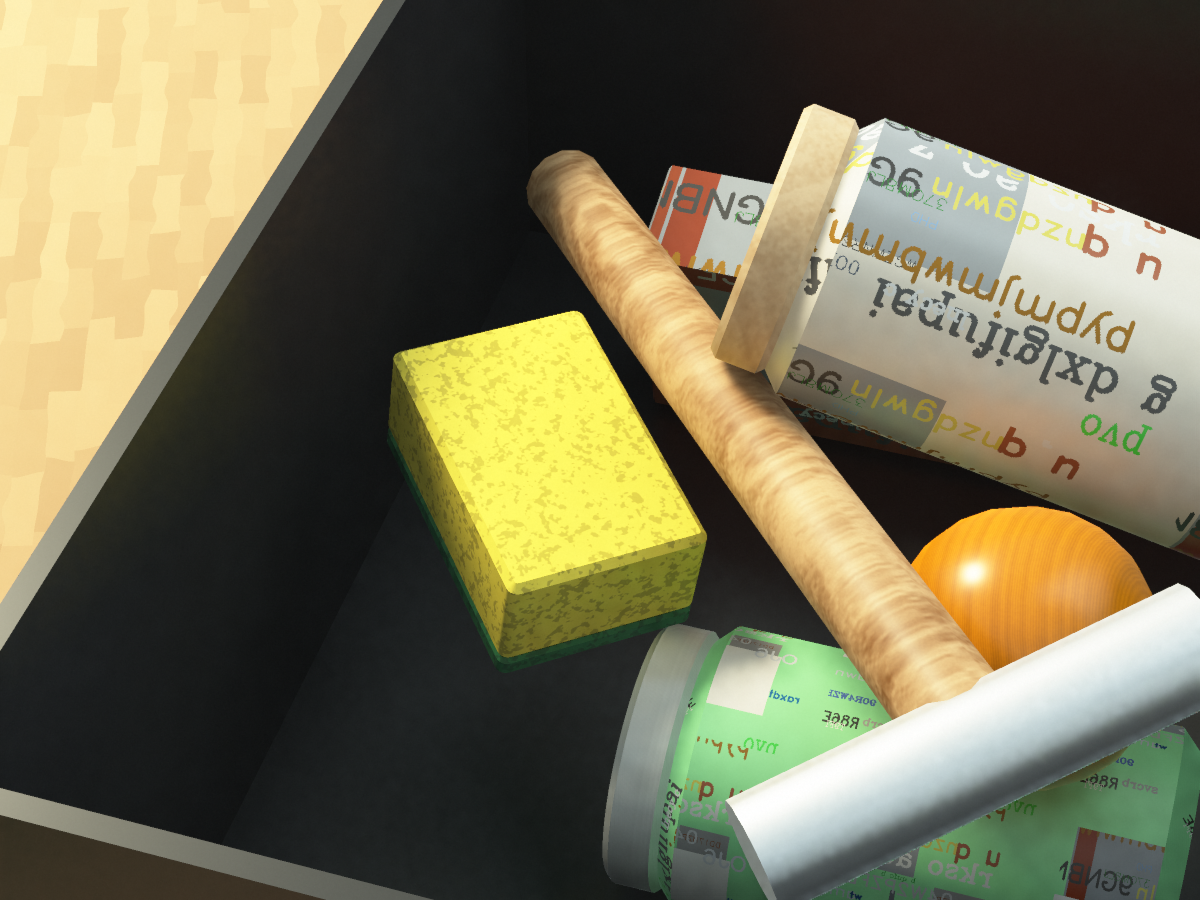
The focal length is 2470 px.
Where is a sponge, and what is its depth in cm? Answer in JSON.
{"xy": [543, 490], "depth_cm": 64.0}
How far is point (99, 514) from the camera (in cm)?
56.3
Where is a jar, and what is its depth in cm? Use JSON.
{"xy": [980, 321], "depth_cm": 59.6}
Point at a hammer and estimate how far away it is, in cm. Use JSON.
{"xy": [866, 599], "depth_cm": 56.2}
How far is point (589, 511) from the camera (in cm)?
63.7
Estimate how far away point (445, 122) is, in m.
0.759
